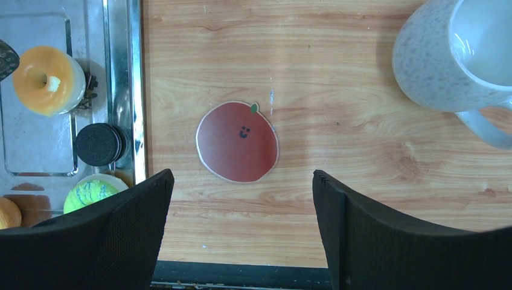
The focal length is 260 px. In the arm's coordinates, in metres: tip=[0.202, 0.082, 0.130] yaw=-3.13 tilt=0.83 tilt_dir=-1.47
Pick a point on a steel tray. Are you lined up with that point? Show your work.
Steel tray: at (124, 90)
Where the gripper would land if it went straight down: (258, 157)
Offset right in the picture ~ -0.145 m
Offset up in the picture ~ 0.071 m
Picture right, in the arm's axes = (cos(yaw), sin(yaw)) = (cos(-3.13), sin(-3.13)) = (-1.000, -0.012)
Picture up, in the arm's axes = (-sin(yaw), cos(yaw)) = (0.012, -1.000)
Move = offset right * picture right + offset up * picture up = -0.145 * (-1.000, -0.012) + 0.071 * (0.012, -1.000) = (0.146, -0.069) m
New position = tip + move = (0.202, 0.082) + (0.146, -0.069) = (0.348, 0.013) m
Distance to move = sqrt(0.146**2 + (-0.069)**2) = 0.161 m
Lined up (within 0.02 m)? 0.161 >= 0.02, so no
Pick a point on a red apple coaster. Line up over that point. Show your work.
Red apple coaster: at (237, 141)
Where the gripper would land if it went straight down: (258, 157)
Offset right in the picture ~ -0.023 m
Offset up in the picture ~ 0.017 m
Picture right, in the arm's axes = (cos(yaw), sin(yaw)) = (cos(-3.13), sin(-3.13)) = (-1.000, -0.012)
Picture up, in the arm's axes = (-sin(yaw), cos(yaw)) = (0.012, -1.000)
Move = offset right * picture right + offset up * picture up = -0.023 * (-1.000, -0.012) + 0.017 * (0.012, -1.000) = (0.023, -0.017) m
New position = tip + move = (0.202, 0.082) + (0.023, -0.017) = (0.225, 0.065) m
Distance to move = sqrt(0.023**2 + (-0.017)**2) = 0.029 m
Lined up to begin with (within 0.02 m)? 0.029 >= 0.02, so no
